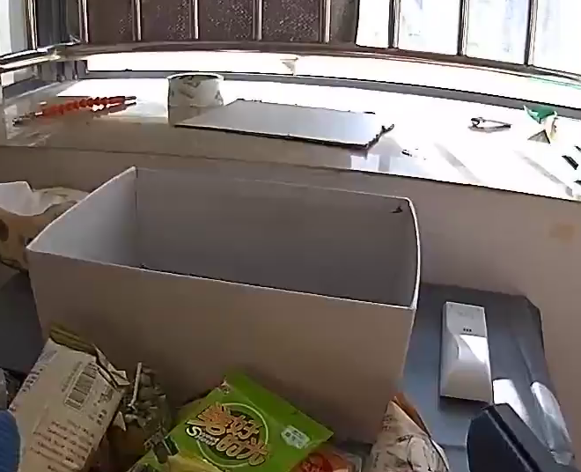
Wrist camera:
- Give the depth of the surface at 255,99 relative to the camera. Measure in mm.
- 914 mm
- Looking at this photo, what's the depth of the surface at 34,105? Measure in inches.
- 36.0 in
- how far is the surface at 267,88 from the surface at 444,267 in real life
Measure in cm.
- 59.9 cm
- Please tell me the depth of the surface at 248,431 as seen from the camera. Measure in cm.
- 31.1 cm
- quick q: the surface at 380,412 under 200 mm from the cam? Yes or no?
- no
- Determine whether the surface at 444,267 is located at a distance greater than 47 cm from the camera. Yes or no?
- yes
